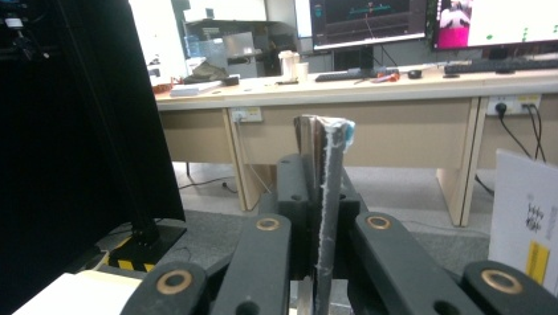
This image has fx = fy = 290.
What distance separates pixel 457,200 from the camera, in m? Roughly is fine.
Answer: 1.43 metres, roughly.
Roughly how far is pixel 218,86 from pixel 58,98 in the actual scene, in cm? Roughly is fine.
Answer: Around 81 centimetres, point to point.
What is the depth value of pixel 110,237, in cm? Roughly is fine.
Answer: 164 centimetres or so.
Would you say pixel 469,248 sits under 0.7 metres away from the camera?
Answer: No
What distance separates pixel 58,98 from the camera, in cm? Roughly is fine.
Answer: Depth: 124 centimetres.
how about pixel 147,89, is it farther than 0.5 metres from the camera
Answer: Yes
